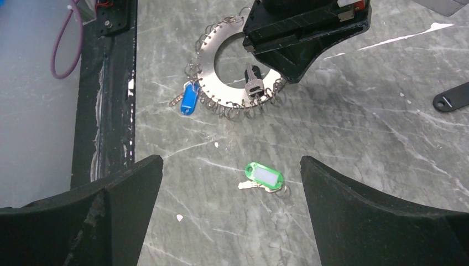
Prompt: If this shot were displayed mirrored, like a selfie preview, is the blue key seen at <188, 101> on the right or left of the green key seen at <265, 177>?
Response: Right

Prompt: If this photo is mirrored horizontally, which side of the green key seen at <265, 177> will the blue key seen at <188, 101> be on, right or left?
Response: Right

